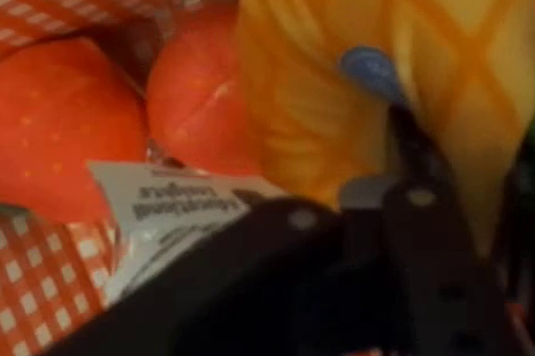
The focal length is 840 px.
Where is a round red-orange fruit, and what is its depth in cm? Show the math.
Pixel: (55, 111)
Edge pixels: (43, 42), (63, 222)
Span in pixels = sqrt((63 - 43)^2 + (222 - 42)^2) = 181 px
Actual span ≈ 5.0 cm
Distance = focal length * actual span / span in pixels = 840 * 5.0 / 181 = 23.2 cm
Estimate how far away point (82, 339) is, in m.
0.096
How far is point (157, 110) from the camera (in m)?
0.228
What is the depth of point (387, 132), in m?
0.162
